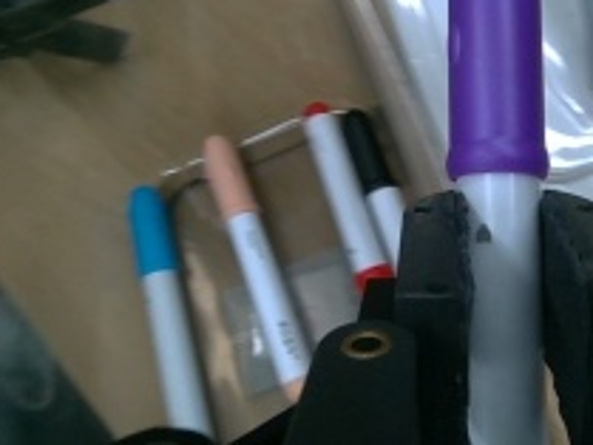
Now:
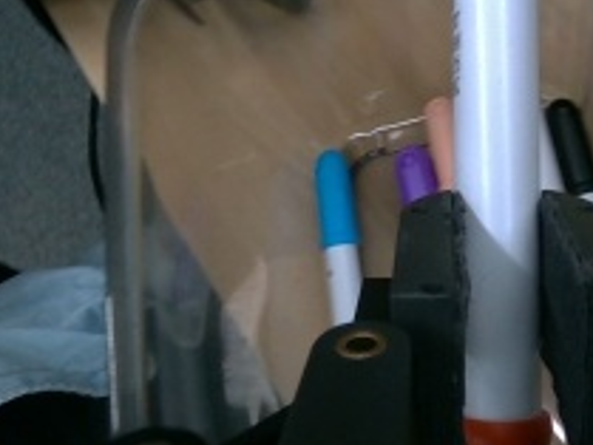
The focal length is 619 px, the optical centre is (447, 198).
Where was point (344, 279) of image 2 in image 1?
[163, 305]
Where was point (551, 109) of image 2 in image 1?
[344, 119]
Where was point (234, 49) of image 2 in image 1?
[10, 93]
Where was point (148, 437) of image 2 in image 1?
on the gripper
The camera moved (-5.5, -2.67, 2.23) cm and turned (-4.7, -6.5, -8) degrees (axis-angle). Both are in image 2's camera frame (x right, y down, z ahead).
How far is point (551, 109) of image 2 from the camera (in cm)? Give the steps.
In image 1: (344, 119)
Lens distortion: small
Corrected for the turn = (344, 119) rotated by (4.7, 6.5, 8) degrees = (429, 59)
Disparity in x = 429 - 551 = -122 px
Pixels from centre = 429 - 447 = -18 px
Depth = (focal length * move right - pixels from centre * move ahead) / disparity = (619 * (-5.5) - (-18) * 2.23) / (-122) = (-3404.5 - (-40.14)) / (-122) = -3364.36 / (-122) = 27.6 cm
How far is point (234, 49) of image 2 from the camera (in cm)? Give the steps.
In image 1: (10, 93)
Lens distortion: small
Corrected for the turn = (10, 93) rotated by (4.7, 6.5, 8) degrees = (121, -4)
Disparity in x = 121 - 234 = -113 px
Pixels from centre = 121 - 447 = -326 px
Depth = (focal length * move right - pixels from centre * move ahead) / disparity = (619 * (-5.5) - (-326) * 2.23) / (-113) = (-3404.5 - (-726.98)) / (-113) = -2677.52 / (-113) = 23.7 cm
